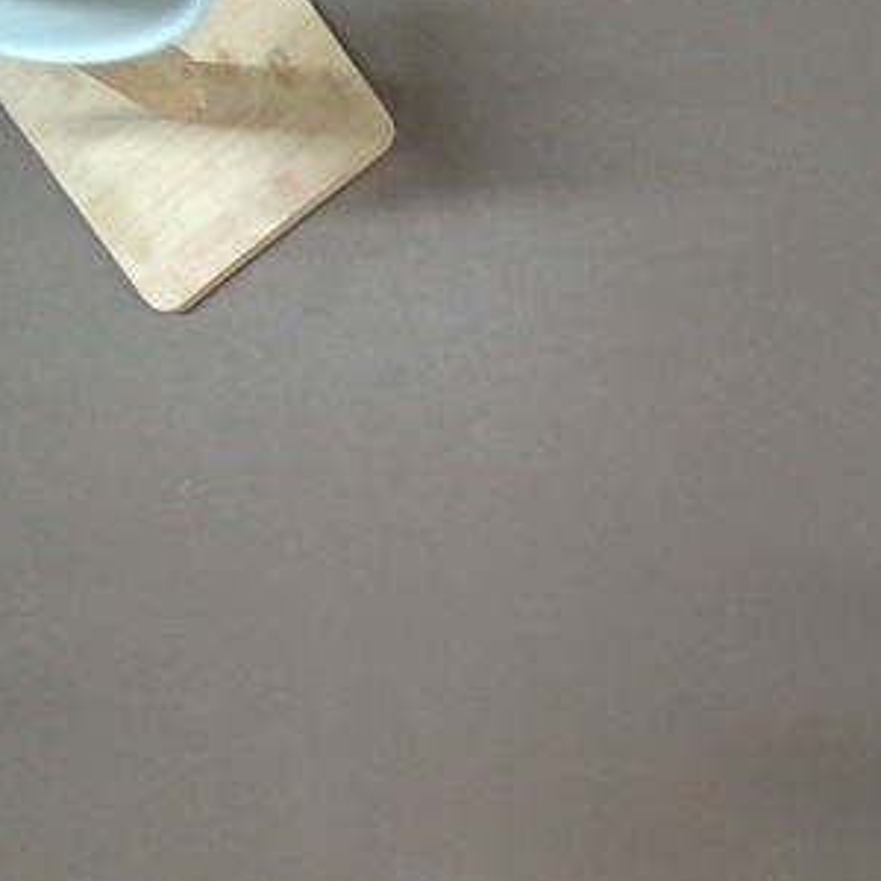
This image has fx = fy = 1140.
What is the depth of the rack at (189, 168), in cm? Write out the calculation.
Physical size ≈ 16.0 cm
Edges: (69, 192), (312, 7)
Apparent size = √((312 − 69)² + (192 − 7)²) = 305 px
Depth = focal length × physical size ÷ apparent size = 1140 × 16.0 ÷ 305 = 59.8 cm
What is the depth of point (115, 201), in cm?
59.3
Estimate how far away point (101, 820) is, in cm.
65.6
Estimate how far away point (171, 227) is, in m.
0.593
